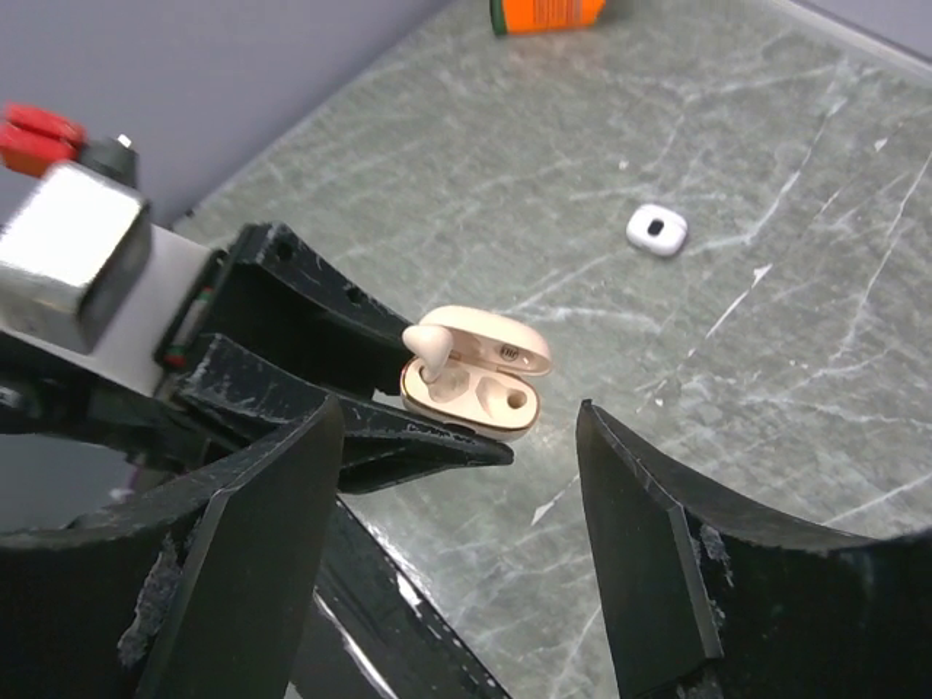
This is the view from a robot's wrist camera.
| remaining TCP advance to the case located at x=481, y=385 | 48 millimeters |
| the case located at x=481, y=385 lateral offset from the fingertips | Right 7 millimeters |
